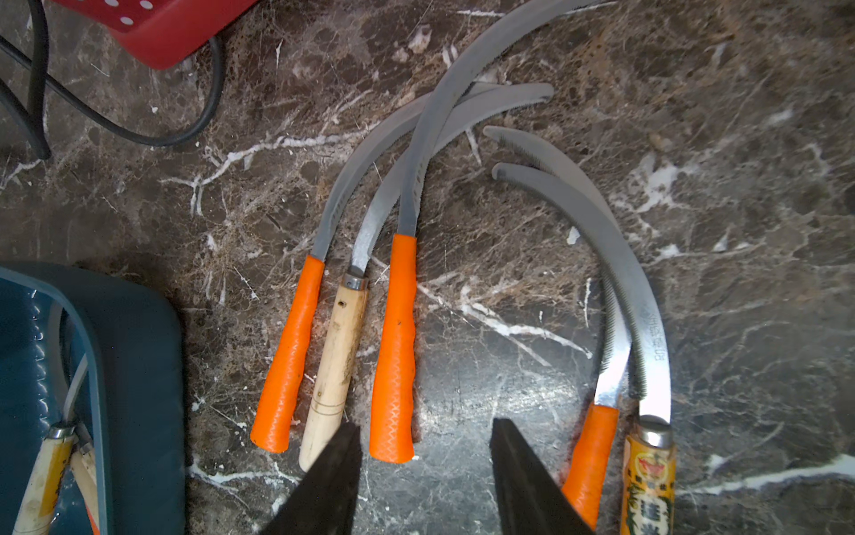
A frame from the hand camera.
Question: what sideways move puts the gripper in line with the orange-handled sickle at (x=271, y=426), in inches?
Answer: left by 4.7 in

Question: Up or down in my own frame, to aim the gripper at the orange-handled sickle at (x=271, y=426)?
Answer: down

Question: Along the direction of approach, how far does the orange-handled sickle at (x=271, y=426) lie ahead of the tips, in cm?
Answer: 8.9 cm

